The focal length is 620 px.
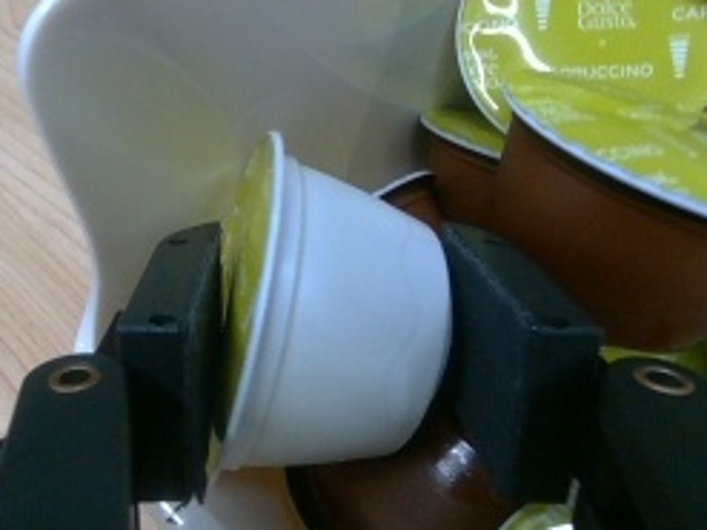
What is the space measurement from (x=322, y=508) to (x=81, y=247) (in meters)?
0.114

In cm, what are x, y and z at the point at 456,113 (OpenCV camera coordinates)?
(2.4, -3.6, 15.1)

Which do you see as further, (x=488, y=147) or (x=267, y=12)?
(x=488, y=147)

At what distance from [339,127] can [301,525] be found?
2.95 inches

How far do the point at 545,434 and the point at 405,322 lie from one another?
0.022 meters

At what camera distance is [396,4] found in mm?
118

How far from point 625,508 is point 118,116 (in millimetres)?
74

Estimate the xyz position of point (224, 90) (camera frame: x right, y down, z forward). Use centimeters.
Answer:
(-2.0, -2.7, 9.4)

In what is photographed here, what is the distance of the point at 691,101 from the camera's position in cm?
13.0

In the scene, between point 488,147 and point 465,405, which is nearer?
point 465,405

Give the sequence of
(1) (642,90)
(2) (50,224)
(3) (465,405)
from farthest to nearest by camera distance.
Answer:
(2) (50,224)
(1) (642,90)
(3) (465,405)

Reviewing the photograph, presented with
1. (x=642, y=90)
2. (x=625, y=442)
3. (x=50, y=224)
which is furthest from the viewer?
(x=50, y=224)

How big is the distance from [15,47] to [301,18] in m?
0.174

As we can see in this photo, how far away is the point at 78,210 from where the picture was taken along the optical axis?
0.084m

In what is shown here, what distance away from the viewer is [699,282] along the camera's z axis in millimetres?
89

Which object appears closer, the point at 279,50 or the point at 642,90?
the point at 279,50

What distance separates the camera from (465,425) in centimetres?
8.8

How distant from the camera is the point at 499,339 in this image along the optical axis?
0.258 ft

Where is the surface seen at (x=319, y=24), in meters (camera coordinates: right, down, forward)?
(-0.006, -0.040, 0.102)

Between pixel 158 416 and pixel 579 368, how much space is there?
4.8 centimetres

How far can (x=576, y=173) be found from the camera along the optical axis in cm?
8.7

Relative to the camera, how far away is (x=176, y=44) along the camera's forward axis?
80mm

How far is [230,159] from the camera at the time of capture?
3.77 inches
